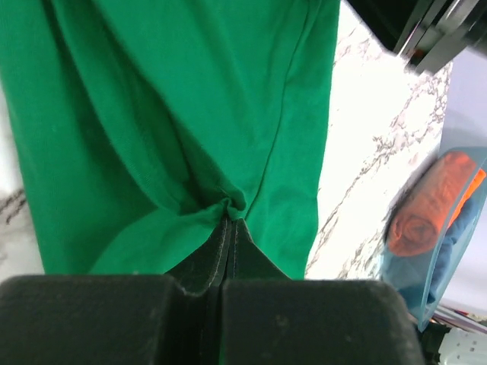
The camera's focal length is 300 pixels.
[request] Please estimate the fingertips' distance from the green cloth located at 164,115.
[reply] 2.5 inches
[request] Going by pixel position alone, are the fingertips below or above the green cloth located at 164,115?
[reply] below
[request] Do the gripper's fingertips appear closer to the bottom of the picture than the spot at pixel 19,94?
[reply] yes
